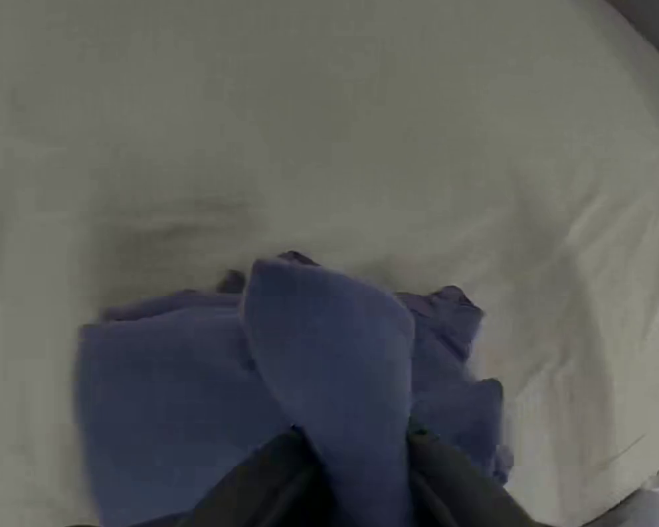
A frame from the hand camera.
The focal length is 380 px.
Q: From the camera's viewpoint, is the spot at pixel (x=388, y=250) closer in than the spot at pixel (x=549, y=179)? (yes/no)
A: yes
Q: Please verify whether the lens is less than 16 centimeters from the spot at pixel (x=554, y=326). (yes/no)
A: no
Q: Determine whether the spot at pixel (x=598, y=295) or the spot at pixel (x=373, y=29) is closer to the camera.
A: the spot at pixel (x=598, y=295)
Q: What's the depth to the spot at pixel (x=580, y=192)?
A: approx. 32.6 centimeters
Q: I want to know how far the spot at pixel (x=593, y=493) is from the camera.
A: approx. 22.0 centimeters
Q: So how far is the spot at pixel (x=598, y=295) from the spot at pixel (x=549, y=179)?
A: approx. 12.2 centimeters
